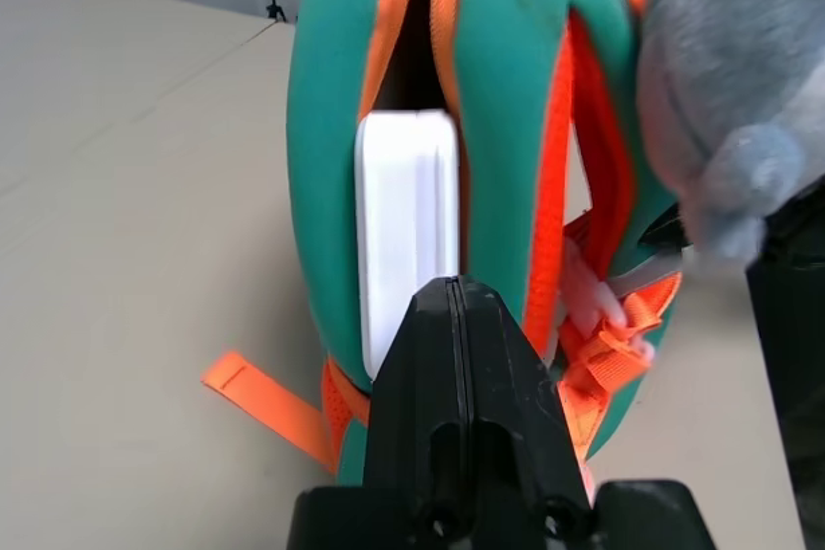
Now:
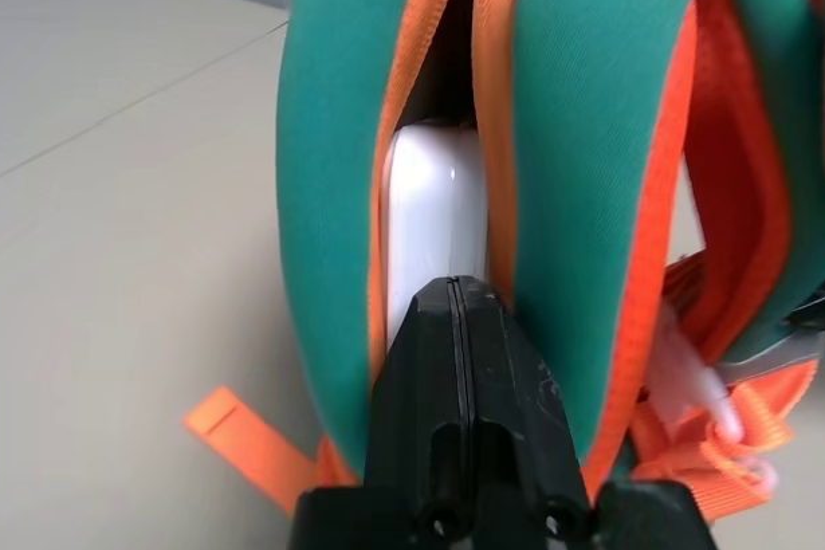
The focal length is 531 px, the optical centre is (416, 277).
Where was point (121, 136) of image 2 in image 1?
[124, 147]
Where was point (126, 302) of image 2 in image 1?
[145, 288]
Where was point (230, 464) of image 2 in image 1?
[243, 411]
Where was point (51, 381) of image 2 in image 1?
[90, 353]
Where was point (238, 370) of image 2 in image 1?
[244, 339]
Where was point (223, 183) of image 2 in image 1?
[219, 185]
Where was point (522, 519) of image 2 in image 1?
on the gripper
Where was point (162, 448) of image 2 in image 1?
[187, 401]
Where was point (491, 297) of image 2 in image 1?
on the gripper
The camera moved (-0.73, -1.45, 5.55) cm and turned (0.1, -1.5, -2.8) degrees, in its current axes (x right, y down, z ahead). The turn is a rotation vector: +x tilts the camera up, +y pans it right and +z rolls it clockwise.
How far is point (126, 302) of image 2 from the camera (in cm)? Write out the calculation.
In image 1: (145, 288)
Lens distortion: small
With the camera's turn undone = (145, 288) rotated by (-0.1, 1.5, 2.8) degrees = (162, 276)
Shift in x = 162 - 126 = 36 px
Pixels from centre = 162 - 416 = -254 px
Depth = (focal length · move right - pixels from centre · move ahead) / shift = (531 · (-0.73) - (-254) · 5.55) / 36 = (-387.63 - (-1409.7)) / 36 = 1022.07 / 36 = 28.4 cm
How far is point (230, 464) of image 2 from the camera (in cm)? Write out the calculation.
In image 1: (243, 411)
Lens distortion: small
With the camera's turn undone = (243, 411) rotated by (-0.1, 1.5, 2.8) degrees = (252, 403)
Shift in y = 403 - 464 = -61 px
Pixels from centre = 403 - 277 = 126 px
Depth = (focal length · move down - pixels from centre · move ahead) / shift = (531 · (-1.45) - 126 · 5.55) / (-61) = (-769.95 - 699.3) / (-61) = -1469.25 / (-61) = 24.1 cm
